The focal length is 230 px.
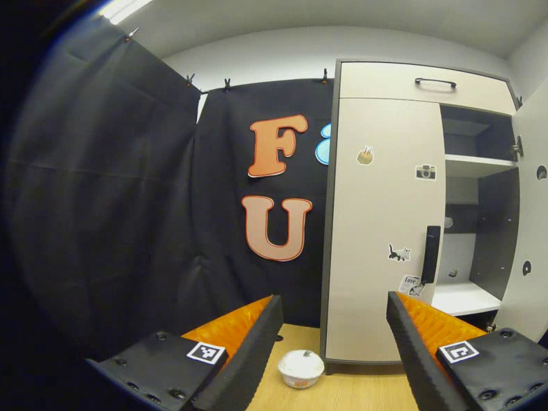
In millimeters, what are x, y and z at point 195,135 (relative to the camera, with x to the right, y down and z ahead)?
(-493, -457, 1208)

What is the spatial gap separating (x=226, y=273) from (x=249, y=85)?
4.193ft

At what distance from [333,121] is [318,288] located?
88.3 cm

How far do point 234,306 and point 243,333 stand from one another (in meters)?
1.26

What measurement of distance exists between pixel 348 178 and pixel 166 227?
0.88 metres

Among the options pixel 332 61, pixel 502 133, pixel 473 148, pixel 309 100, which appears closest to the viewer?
pixel 502 133

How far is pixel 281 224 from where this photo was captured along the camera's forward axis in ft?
3.54

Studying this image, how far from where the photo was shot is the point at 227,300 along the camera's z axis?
46.79 inches

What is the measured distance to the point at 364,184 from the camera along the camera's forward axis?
1.585ft

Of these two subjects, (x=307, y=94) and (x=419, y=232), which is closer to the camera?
(x=419, y=232)

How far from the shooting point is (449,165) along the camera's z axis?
466 mm

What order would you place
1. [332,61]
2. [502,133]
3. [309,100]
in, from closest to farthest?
[502,133]
[309,100]
[332,61]

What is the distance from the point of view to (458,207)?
622 mm

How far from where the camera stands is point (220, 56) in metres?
1.88

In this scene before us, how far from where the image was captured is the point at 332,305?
1.700 feet

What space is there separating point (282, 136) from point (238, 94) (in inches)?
19.60

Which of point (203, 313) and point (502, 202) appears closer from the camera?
point (502, 202)

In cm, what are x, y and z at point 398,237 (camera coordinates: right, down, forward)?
(28.3, 9.0, 44.7)

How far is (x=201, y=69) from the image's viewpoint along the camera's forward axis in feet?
6.41

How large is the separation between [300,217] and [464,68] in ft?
3.18

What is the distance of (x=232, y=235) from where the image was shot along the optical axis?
1204 mm

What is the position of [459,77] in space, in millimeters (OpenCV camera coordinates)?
(499, -431, 359)
